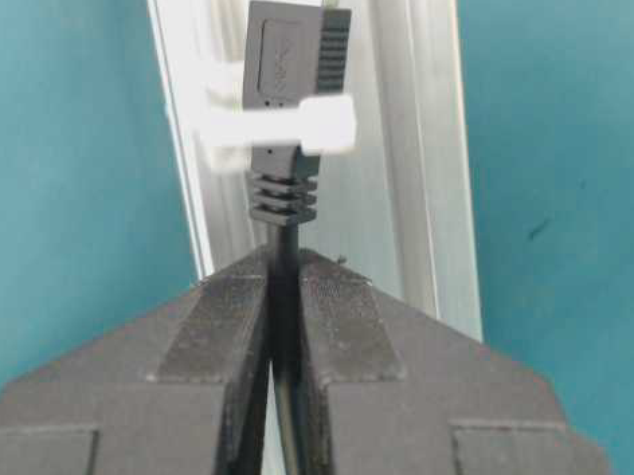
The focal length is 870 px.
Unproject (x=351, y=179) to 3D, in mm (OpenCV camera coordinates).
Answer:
(7, -13, 189)

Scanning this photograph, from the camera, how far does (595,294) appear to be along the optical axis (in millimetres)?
238

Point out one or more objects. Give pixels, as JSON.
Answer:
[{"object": "USB cable", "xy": [286, 226]}]

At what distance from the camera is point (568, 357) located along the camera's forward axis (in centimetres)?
24.1

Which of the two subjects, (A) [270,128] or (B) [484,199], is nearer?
(A) [270,128]

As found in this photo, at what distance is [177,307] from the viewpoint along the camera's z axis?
0.113 meters

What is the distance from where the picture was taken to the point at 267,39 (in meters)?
0.138

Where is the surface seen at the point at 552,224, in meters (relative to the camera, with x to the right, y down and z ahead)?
(0.061, -0.003, 0.229)

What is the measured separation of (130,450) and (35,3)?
0.135 meters

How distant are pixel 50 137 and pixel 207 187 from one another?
40 mm

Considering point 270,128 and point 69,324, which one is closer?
point 270,128

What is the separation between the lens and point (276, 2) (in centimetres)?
13.5

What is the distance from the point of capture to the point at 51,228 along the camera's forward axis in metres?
0.195

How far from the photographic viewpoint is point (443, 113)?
18.6cm

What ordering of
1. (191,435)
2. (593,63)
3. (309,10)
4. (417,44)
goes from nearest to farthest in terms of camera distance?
1. (191,435)
2. (309,10)
3. (417,44)
4. (593,63)

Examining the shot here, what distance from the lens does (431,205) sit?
19.3cm

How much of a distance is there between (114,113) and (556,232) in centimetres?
11.7
